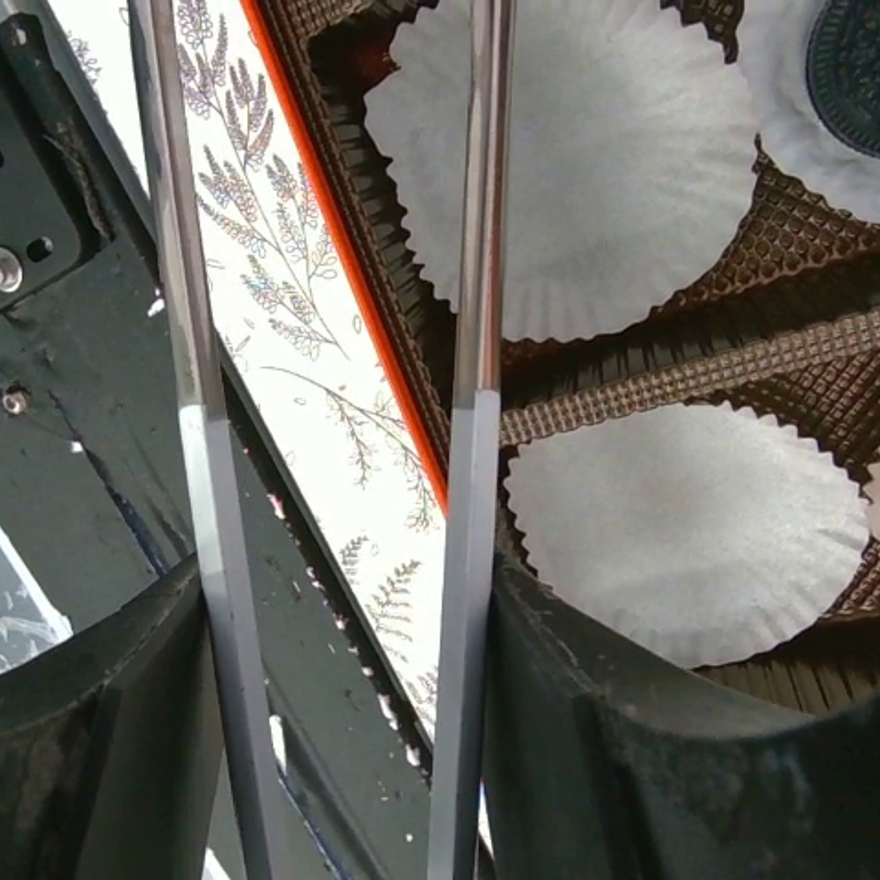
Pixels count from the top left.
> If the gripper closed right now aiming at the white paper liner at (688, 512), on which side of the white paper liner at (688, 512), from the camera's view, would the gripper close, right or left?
left
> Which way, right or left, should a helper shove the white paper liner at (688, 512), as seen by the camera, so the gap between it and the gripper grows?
right
